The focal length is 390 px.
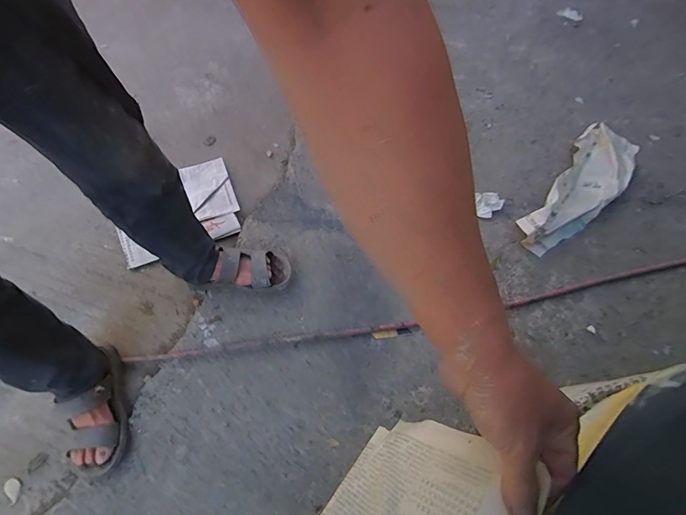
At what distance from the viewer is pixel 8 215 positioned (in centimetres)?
92.7

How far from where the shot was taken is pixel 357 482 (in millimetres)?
341

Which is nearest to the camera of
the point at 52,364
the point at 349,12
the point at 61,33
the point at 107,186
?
the point at 349,12

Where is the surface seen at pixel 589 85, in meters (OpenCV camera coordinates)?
(0.782, -0.545, 1.231)

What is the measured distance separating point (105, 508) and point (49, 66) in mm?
683

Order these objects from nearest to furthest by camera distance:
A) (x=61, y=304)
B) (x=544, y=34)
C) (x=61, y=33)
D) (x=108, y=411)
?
(x=61, y=33) < (x=108, y=411) < (x=61, y=304) < (x=544, y=34)

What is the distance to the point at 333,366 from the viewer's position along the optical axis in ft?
2.591

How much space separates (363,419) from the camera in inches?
28.97

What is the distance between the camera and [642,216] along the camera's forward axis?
3.178 feet

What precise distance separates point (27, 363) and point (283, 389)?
0.417 metres

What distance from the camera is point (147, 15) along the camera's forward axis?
4.298 ft

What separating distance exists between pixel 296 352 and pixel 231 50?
41.43 inches

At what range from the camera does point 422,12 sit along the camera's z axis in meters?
0.183

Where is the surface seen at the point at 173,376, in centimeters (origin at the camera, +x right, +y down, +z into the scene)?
(-33.9, 23.7, 77.4)

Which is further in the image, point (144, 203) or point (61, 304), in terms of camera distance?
point (61, 304)

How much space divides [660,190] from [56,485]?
1.505 meters

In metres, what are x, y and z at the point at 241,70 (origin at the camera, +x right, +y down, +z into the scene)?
(-0.330, -0.609, 1.263)

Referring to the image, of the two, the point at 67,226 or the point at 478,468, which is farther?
the point at 67,226

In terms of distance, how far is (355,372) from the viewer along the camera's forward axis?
0.785m

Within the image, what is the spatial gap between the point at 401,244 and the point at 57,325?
692mm

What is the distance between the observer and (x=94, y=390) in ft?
2.283

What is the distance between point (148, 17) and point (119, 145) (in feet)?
3.584

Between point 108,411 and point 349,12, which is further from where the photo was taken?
point 108,411
